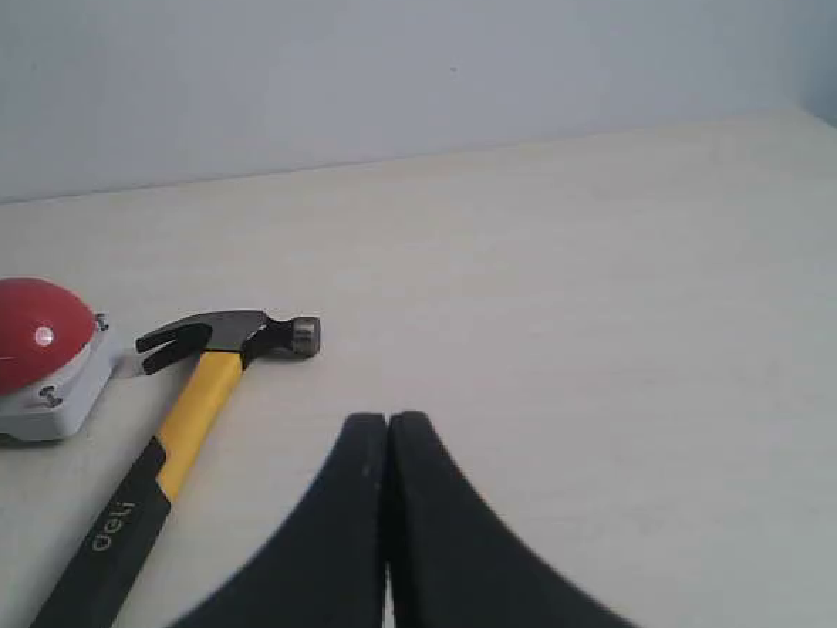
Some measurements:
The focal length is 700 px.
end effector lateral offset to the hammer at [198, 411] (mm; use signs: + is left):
+95
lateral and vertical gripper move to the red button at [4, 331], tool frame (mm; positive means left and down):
(+196, +87)
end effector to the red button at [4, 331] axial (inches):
9.4
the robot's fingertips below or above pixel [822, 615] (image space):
above
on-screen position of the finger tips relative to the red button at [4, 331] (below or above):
below
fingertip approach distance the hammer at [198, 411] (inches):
8.7
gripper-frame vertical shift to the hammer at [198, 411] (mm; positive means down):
+125
